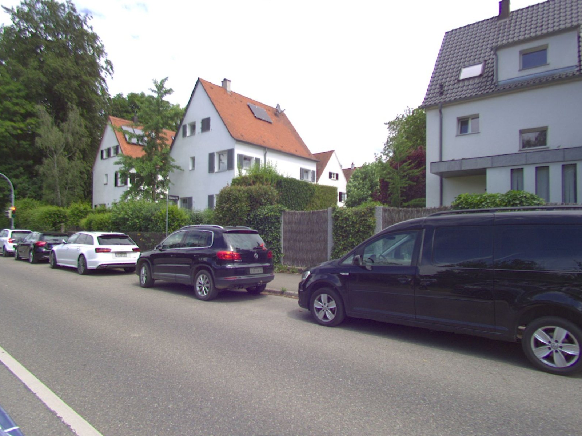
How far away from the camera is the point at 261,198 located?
13.0m

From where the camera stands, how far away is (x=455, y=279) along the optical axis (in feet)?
15.8

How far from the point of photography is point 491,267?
15.3 ft

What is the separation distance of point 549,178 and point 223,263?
1189cm

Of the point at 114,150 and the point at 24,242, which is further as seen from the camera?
the point at 114,150

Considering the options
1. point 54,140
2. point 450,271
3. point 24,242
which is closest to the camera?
point 450,271

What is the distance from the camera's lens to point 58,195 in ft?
109

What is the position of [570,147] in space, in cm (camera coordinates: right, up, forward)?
(909, 224, 1242)

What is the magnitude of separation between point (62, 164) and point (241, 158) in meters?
19.6

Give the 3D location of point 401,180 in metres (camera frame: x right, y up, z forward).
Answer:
(7.29, 2.44, 24.46)

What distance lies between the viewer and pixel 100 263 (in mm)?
11524

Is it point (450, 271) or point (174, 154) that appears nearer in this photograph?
point (450, 271)

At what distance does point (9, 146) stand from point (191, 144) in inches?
762

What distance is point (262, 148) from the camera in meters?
25.0

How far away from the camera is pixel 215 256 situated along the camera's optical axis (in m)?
7.73

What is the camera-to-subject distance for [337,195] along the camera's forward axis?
725 inches

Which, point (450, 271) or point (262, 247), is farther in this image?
point (262, 247)

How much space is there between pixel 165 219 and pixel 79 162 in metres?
21.1

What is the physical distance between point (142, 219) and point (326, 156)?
115 feet

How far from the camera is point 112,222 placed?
20.4 m

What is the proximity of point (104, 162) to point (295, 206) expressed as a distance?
27.5m

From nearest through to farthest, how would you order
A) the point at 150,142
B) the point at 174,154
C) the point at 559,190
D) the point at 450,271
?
the point at 450,271
the point at 559,190
the point at 150,142
the point at 174,154

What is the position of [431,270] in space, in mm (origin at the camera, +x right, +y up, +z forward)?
(1899, -694, 5045)
